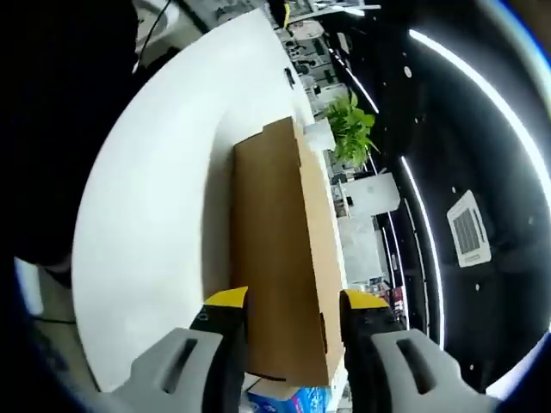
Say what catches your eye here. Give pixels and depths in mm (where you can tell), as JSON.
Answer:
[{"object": "shoe box", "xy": [280, 258], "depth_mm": 157}, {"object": "blue packet", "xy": [288, 402]}]

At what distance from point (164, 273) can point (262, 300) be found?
0.091 m

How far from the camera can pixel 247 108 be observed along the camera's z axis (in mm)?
318

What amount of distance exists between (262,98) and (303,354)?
0.518 m

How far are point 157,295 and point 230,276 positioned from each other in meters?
0.089

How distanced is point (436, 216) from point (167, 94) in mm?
4250

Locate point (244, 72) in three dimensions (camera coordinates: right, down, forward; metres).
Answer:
(-0.105, -0.334, 0.341)

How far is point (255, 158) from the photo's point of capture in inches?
8.32

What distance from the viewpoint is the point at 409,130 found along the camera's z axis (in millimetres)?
3092

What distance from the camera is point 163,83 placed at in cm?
12.8

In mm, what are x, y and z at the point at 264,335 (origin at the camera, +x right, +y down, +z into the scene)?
(-22, 117, 140)

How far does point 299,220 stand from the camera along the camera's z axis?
16.0 cm

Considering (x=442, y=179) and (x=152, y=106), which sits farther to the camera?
(x=442, y=179)

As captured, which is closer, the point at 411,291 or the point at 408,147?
the point at 408,147

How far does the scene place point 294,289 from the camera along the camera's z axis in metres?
0.146

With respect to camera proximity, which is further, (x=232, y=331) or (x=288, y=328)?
(x=288, y=328)

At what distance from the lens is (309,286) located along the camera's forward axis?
0.142 m

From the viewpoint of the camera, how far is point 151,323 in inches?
3.34
